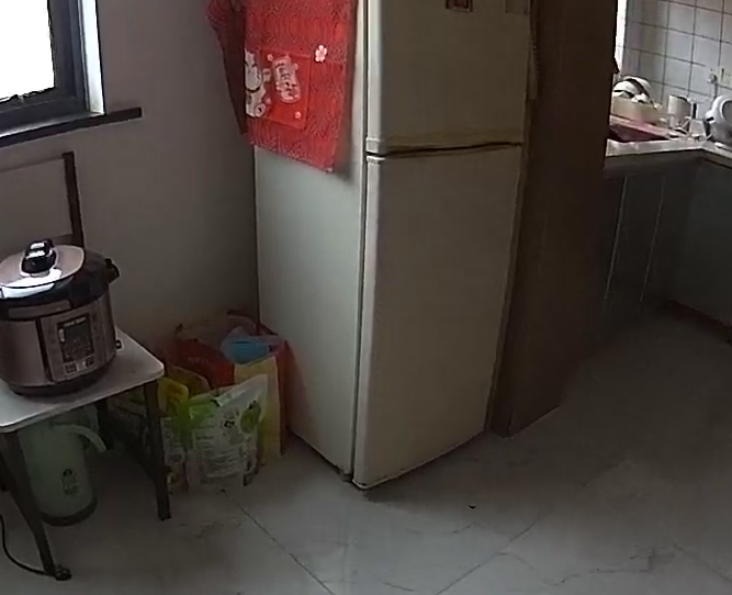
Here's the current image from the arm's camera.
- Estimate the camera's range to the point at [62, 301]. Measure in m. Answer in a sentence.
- Looking through the camera, the point at [62, 301] is about 1.20 m away.
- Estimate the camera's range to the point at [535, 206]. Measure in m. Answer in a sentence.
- Looking through the camera, the point at [535, 206] is about 1.73 m away.
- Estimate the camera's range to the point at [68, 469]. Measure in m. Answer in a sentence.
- Looking through the camera, the point at [68, 469] is about 1.47 m away.
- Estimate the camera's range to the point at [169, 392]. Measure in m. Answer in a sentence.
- Looking through the camera, the point at [169, 392] is about 1.58 m away.
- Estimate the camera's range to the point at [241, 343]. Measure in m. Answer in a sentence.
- Looking through the camera, the point at [241, 343] is about 1.78 m away.
